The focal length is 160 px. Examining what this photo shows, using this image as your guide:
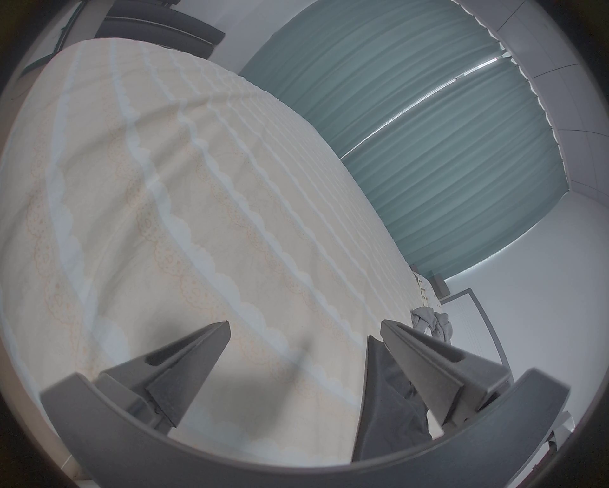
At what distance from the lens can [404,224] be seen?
1.454 metres

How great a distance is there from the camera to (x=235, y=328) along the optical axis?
0.338 ft

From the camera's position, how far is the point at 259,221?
17.6 centimetres

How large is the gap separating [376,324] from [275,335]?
8.90 inches

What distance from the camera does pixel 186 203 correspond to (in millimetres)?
117

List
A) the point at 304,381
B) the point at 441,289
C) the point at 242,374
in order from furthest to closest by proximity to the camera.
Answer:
the point at 441,289
the point at 304,381
the point at 242,374

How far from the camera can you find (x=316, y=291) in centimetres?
19.2

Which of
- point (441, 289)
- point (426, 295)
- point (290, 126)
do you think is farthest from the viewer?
point (441, 289)

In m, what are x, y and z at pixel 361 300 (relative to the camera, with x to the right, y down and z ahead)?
(0.101, 0.096, 0.269)

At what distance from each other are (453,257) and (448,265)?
10.1 cm

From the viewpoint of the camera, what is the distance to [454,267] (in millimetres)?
1415

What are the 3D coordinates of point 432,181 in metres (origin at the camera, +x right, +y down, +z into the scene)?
(1.162, -0.563, 1.196)

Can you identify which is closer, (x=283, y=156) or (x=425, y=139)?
(x=283, y=156)

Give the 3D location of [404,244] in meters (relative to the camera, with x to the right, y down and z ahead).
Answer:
(1.041, 0.001, 1.540)

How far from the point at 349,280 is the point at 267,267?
16.4 centimetres

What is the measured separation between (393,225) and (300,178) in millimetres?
1481

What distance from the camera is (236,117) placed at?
0.817 feet

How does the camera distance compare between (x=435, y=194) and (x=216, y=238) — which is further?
(x=435, y=194)

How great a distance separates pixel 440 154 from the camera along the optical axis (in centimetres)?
106.5

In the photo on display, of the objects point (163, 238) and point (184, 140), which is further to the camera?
point (184, 140)

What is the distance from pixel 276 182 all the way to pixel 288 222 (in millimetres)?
75

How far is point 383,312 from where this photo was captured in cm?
32.3

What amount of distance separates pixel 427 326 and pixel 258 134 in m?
0.786
